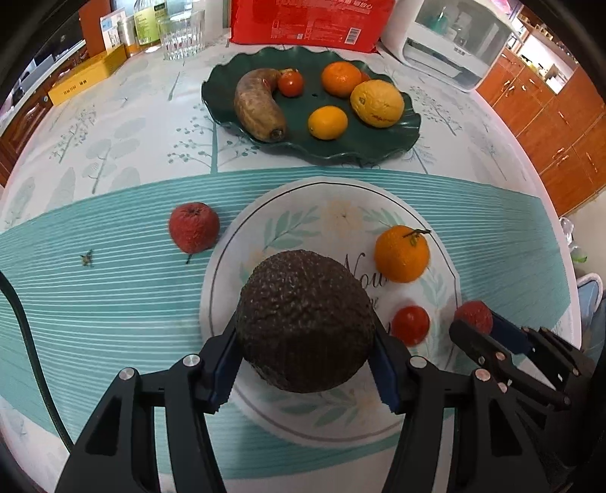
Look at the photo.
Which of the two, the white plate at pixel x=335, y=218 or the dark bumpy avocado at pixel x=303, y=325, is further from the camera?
the white plate
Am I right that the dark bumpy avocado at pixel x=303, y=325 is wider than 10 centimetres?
no
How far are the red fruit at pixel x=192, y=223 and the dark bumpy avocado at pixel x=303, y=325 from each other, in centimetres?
9.3 centimetres
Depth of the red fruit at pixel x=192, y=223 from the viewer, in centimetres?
12.7 centimetres
